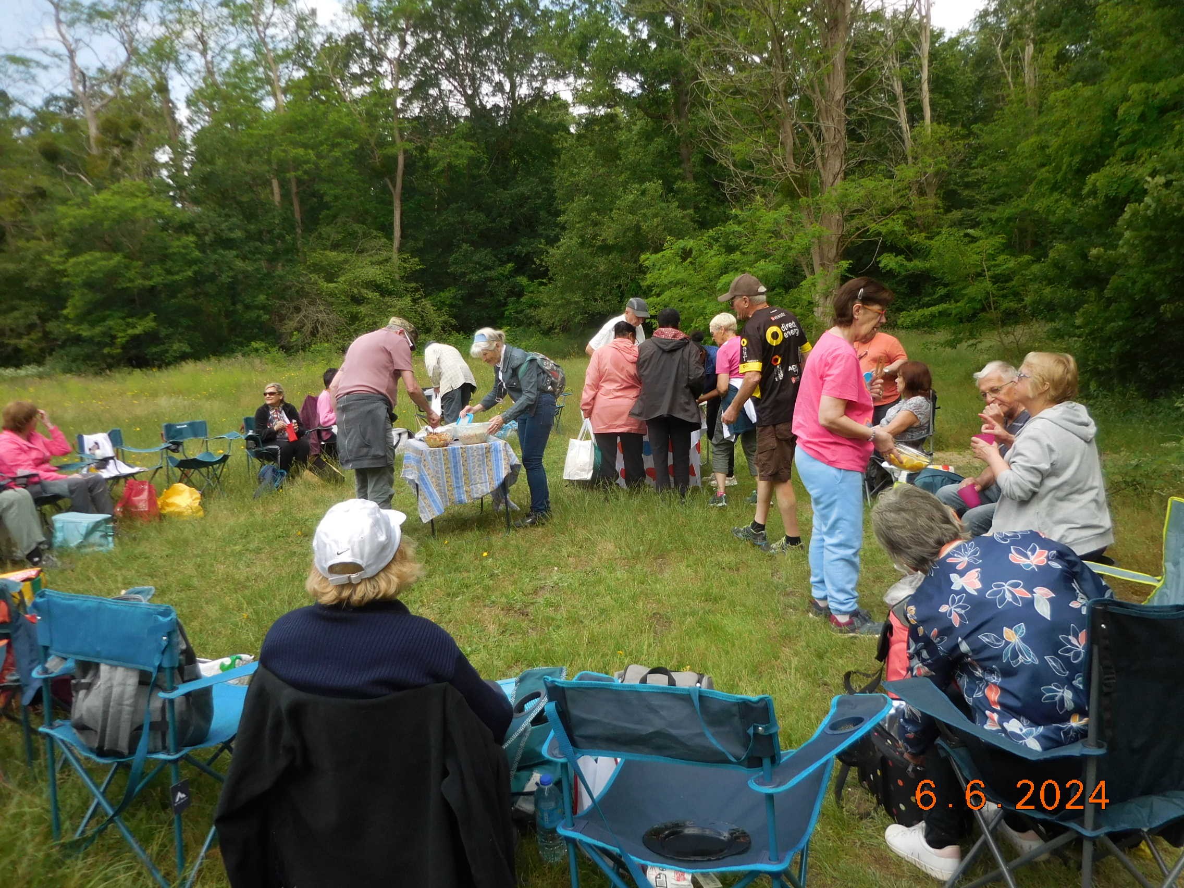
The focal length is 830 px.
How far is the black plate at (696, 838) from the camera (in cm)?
217.8
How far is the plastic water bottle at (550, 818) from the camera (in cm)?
254.3
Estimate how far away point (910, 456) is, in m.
4.98
